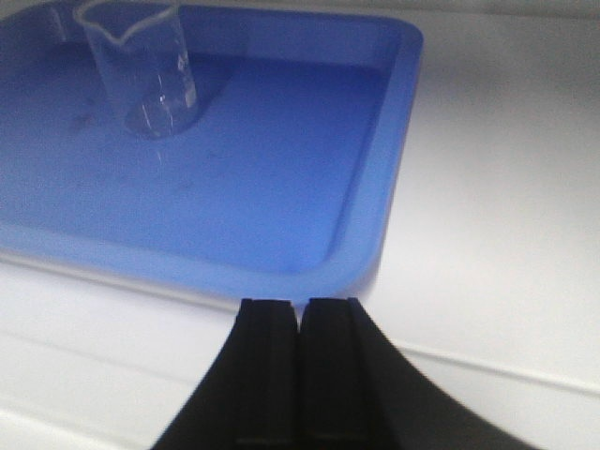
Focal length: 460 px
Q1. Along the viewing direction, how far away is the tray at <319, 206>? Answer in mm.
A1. 241 millimetres

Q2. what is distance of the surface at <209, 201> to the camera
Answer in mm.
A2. 247 millimetres

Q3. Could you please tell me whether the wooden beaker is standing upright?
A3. It's upright, but clear, not wooden.

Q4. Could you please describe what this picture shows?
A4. A clear beaker stands in a shallow tray on a pale surface, with the dark gripper visible at the bottom of the view.

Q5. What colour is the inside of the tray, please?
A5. The inside of the tray is blue.

